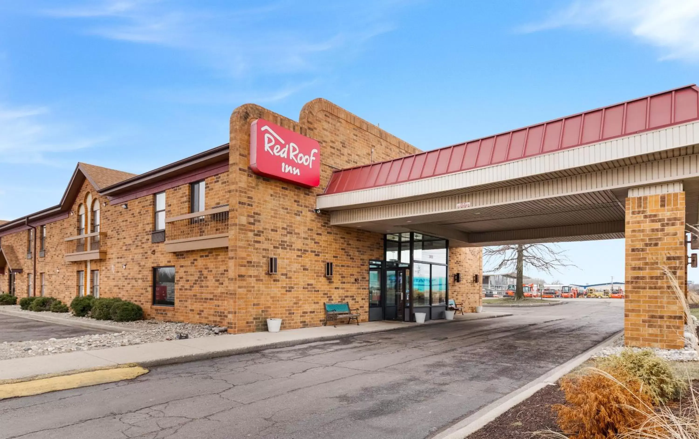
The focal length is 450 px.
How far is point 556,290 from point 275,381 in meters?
65.1

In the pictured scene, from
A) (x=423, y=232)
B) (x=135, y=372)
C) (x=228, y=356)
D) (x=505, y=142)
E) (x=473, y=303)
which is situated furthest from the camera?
(x=473, y=303)

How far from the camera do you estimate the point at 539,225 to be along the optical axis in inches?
750

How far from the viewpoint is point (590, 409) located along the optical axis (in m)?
4.06

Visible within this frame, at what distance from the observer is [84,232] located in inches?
902

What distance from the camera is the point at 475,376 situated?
854 centimetres

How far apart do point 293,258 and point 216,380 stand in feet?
24.4

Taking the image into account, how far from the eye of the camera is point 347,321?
17.2 meters

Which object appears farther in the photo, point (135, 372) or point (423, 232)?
point (423, 232)

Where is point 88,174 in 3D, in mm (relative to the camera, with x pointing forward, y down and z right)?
(22047, -2201, -12746)

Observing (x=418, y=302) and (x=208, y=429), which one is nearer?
(x=208, y=429)

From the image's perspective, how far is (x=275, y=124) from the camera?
14938 millimetres

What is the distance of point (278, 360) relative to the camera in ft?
33.2

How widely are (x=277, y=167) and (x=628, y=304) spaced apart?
34.3ft

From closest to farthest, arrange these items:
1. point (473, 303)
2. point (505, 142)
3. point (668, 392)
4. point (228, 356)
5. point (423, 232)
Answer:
point (668, 392) < point (228, 356) < point (505, 142) < point (423, 232) < point (473, 303)

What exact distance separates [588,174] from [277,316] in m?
9.89

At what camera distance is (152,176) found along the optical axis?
57.2 feet

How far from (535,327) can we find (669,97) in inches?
441

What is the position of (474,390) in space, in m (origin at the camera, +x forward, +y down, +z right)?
(7.44, 2.81, 2.05)

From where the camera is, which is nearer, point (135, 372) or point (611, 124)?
point (135, 372)

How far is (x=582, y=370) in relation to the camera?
671 centimetres

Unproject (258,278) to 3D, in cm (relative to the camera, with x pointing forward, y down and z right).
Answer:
(1401, 183, -282)

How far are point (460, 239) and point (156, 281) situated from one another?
1352 centimetres
